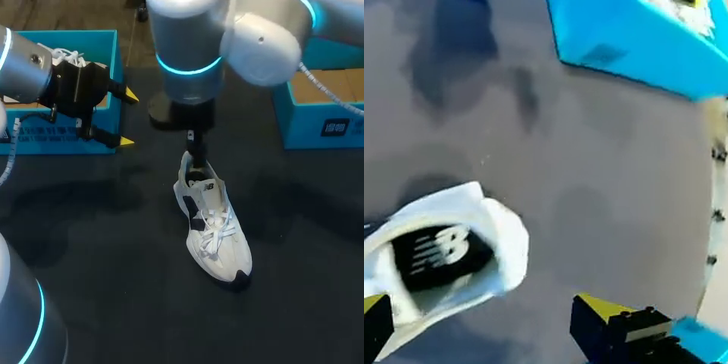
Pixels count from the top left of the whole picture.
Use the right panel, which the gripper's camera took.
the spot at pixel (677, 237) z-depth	0.371 meters
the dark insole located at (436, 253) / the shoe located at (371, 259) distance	0.065 meters
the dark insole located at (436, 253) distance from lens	0.185 meters
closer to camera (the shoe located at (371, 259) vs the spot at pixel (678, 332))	The shoe located at (371, 259)
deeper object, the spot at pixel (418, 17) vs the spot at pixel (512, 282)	The spot at pixel (418, 17)
